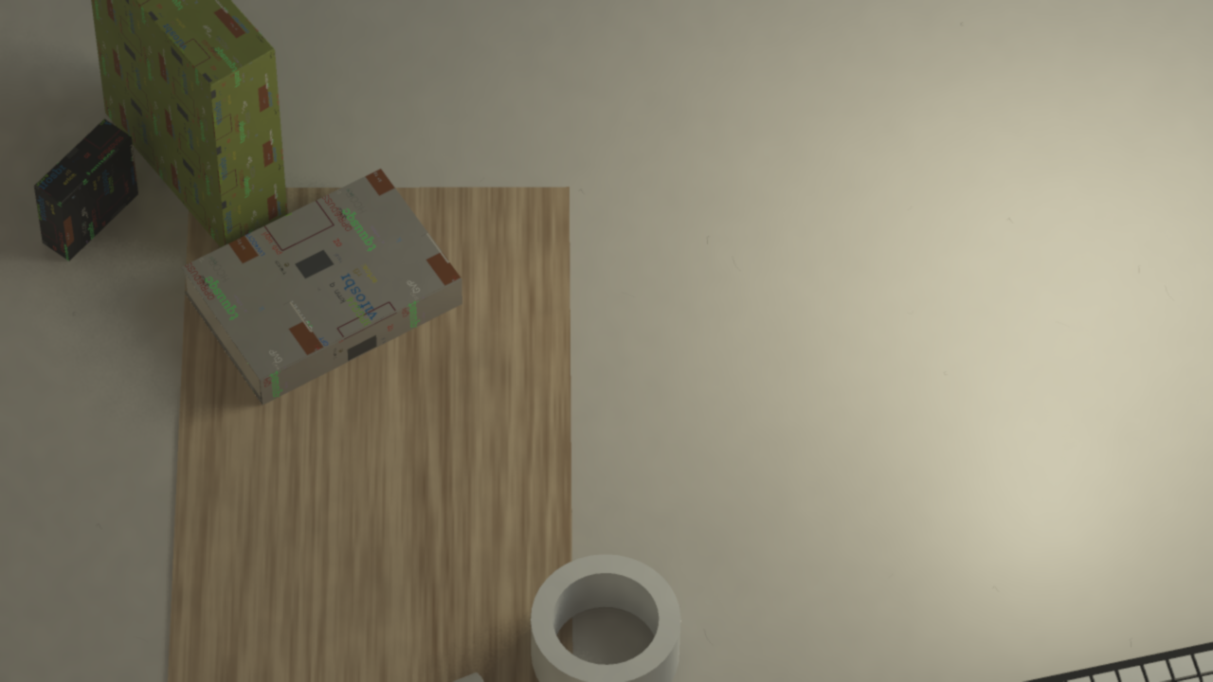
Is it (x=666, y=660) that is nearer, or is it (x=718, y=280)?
(x=666, y=660)

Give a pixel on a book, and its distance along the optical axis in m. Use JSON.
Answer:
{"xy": [322, 286], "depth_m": 3.765}

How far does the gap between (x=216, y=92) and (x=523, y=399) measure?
0.330 meters

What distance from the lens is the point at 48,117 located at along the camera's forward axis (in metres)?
3.893

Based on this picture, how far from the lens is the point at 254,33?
144.43 inches

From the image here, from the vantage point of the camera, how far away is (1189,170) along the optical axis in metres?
3.875

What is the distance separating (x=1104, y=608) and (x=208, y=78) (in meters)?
0.755

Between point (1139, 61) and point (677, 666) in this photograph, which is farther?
point (1139, 61)

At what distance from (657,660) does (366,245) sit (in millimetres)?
426

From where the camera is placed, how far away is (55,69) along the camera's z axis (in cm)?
391.9

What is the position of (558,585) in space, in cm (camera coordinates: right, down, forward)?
(-3.4, 17.6, 360.7)

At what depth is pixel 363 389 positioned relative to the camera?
147.85 inches

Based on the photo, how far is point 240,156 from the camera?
12.253 ft

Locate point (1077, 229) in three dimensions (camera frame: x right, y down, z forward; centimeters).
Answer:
(36.0, -8.5, 384.3)

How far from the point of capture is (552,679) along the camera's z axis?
141.30 inches

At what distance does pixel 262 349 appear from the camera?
3.734 meters

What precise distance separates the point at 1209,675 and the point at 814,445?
34.6cm
